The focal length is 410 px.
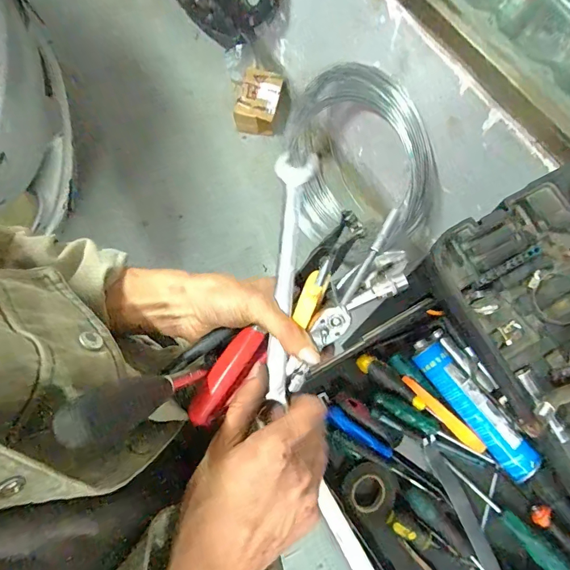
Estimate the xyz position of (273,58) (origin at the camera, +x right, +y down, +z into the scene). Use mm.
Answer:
(-50, -978, 1757)

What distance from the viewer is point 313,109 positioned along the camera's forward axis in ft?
4.681

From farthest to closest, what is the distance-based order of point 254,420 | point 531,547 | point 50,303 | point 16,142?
1. point 16,142
2. point 531,547
3. point 254,420
4. point 50,303

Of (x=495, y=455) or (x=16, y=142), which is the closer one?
(x=495, y=455)

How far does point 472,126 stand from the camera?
115.5 cm

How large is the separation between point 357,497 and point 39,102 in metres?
1.395

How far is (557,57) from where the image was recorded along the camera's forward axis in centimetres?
96.6

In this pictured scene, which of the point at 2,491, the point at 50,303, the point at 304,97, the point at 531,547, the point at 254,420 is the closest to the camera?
the point at 2,491

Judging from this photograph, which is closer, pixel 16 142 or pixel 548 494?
pixel 548 494

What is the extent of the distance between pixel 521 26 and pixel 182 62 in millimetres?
1712

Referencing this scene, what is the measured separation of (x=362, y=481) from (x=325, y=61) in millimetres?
1608

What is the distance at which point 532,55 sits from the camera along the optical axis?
996 millimetres

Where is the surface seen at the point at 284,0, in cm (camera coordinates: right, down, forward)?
(-0.3, -103.7, 148.4)

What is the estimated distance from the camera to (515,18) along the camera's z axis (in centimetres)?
98.6

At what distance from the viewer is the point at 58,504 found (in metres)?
0.220

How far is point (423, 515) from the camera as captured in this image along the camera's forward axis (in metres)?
0.541

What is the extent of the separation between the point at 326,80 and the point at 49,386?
1355mm

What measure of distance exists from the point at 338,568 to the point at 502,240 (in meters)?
1.256

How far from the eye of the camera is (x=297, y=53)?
5.593 feet

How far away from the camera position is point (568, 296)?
0.473 meters

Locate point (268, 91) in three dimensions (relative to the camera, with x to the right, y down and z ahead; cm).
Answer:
(-6.8, -81.7, 172.3)

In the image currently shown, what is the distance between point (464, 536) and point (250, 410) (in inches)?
16.70

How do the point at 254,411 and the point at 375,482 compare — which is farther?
the point at 375,482
